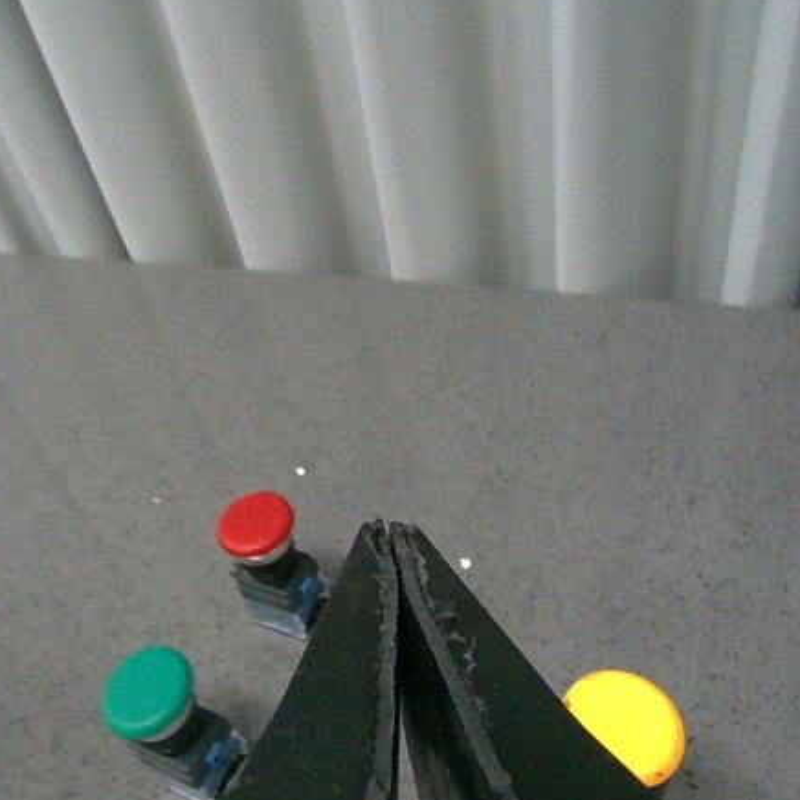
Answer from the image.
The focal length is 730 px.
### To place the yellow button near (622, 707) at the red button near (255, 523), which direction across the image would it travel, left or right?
left

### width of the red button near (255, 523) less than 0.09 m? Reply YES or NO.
YES

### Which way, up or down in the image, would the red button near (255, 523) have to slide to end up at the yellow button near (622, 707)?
down

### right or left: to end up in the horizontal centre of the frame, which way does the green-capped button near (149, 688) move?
right

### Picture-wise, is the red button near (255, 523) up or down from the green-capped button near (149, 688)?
up

